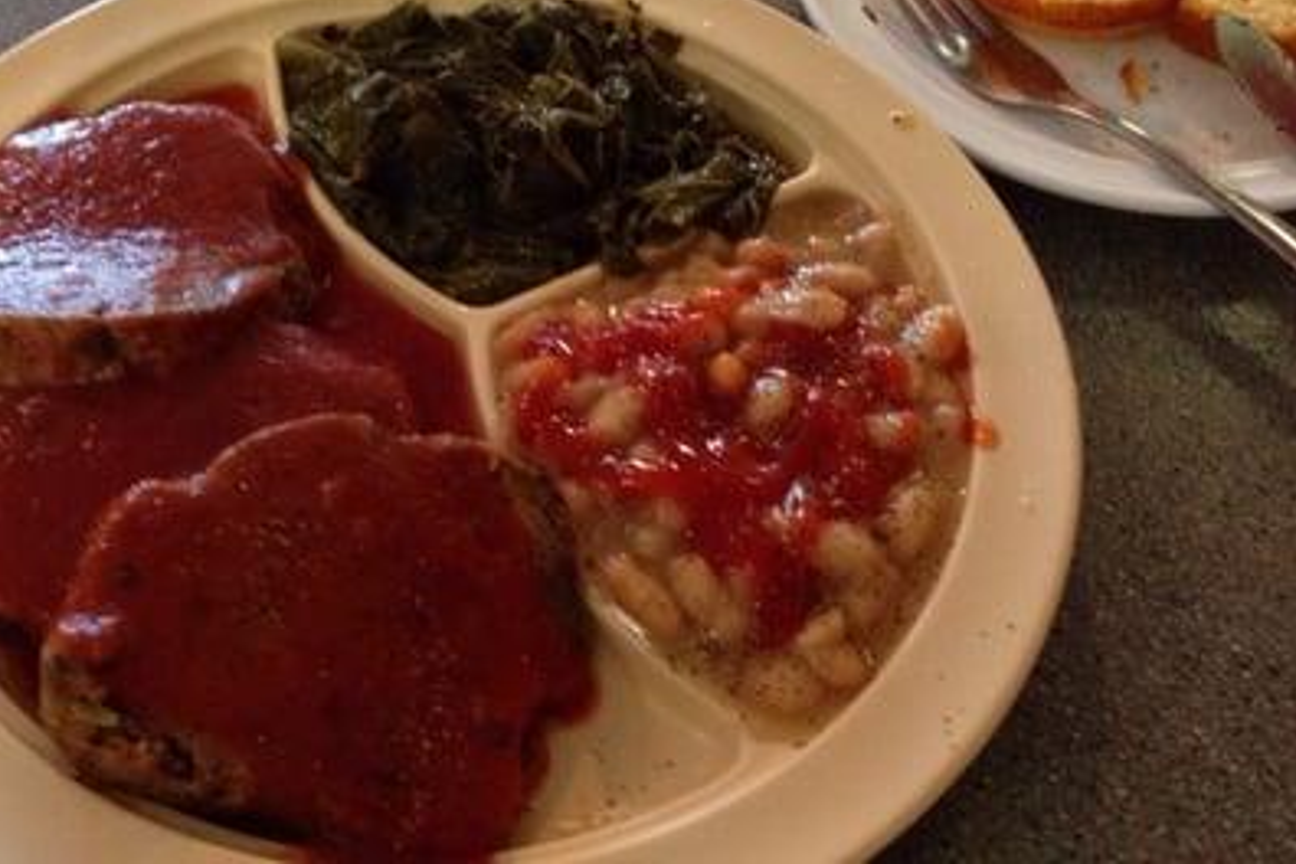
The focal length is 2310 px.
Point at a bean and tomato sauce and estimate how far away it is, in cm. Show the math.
Location: (754, 450)
Edges: (702, 240), (819, 718)
Apparent size = sqrt((819 - 702)**2 + (718 - 240)**2) = 492 px
True size ~ 9.3 cm
Distance from the camera = focal length * true size / apparent size = 2310 * 9.3 / 492 = 43.7 cm
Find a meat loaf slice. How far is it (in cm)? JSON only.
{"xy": [119, 443], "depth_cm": 41.7}
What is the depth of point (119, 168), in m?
0.452
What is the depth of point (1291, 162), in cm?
50.6
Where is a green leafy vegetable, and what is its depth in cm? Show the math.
Location: (518, 139)
Edges: (289, 112), (780, 171)
Apparent size = sqrt((780 - 289)**2 + (171 - 112)**2) = 495 px
True size ~ 10.4 cm
Distance from the camera = focal length * true size / apparent size = 2310 * 10.4 / 495 = 48.5 cm
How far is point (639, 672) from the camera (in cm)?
42.1
